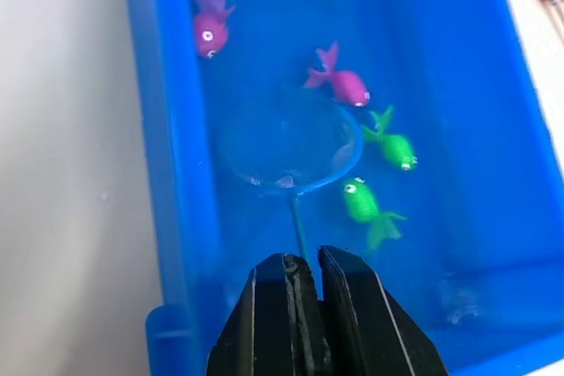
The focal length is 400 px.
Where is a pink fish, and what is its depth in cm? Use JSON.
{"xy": [348, 87], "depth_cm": 20.5}
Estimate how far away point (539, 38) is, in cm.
38.9
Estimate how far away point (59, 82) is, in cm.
16.7
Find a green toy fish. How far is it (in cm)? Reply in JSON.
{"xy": [359, 200], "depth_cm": 19.9}
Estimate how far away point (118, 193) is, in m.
0.17
